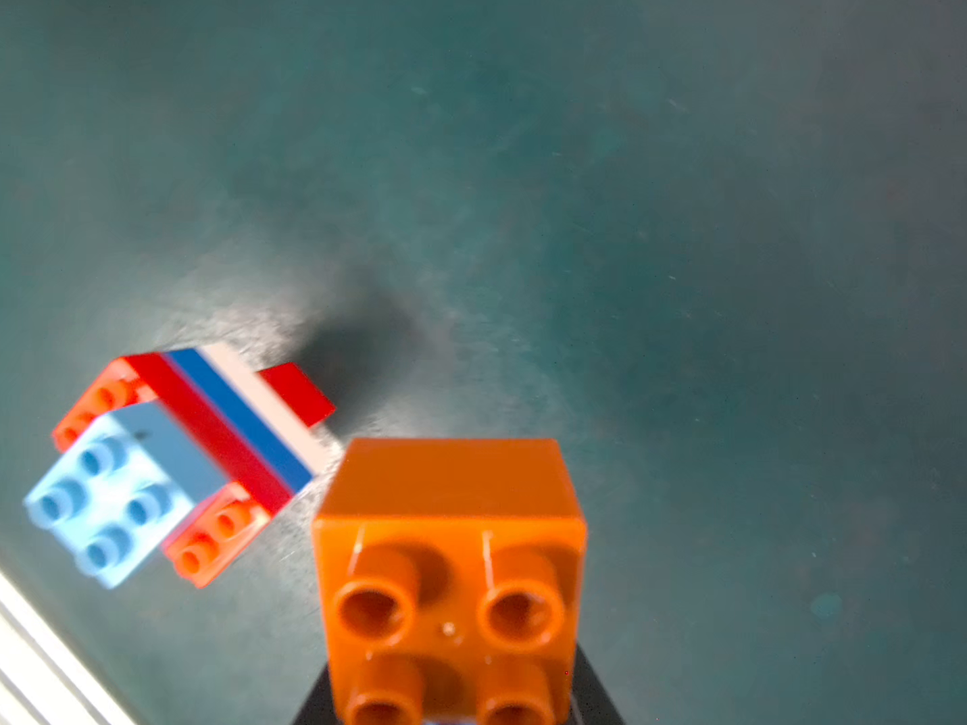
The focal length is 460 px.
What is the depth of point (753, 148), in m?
0.20
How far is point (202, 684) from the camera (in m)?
0.26
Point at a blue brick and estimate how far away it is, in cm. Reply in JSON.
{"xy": [119, 492], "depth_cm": 12.0}
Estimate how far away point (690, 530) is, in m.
0.23
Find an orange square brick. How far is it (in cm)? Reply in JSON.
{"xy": [448, 534], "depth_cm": 5.5}
